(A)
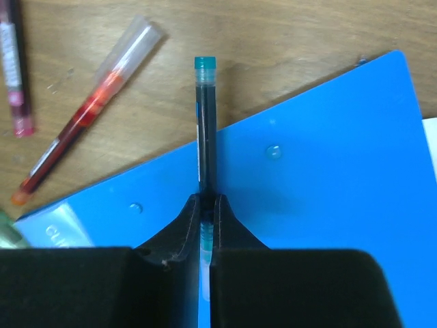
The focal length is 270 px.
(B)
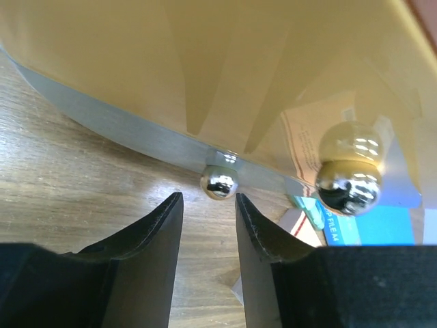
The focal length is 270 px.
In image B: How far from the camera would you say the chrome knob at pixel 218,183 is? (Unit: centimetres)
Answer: 14.8 cm, roughly.
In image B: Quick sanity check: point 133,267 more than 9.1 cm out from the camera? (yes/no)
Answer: no
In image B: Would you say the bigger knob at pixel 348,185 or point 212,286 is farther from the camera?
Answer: Point 212,286 is the more distant one.
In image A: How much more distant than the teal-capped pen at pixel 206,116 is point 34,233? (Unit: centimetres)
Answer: About 3.9 cm further away.
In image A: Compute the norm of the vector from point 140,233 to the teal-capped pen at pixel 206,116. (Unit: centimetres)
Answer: The distance is about 8.4 cm.
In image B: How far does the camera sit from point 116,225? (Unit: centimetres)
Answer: 18.1 cm.
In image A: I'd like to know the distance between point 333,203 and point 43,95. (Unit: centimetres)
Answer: Looks like 17.6 cm.
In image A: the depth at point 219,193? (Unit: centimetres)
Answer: 14.9 cm, roughly.
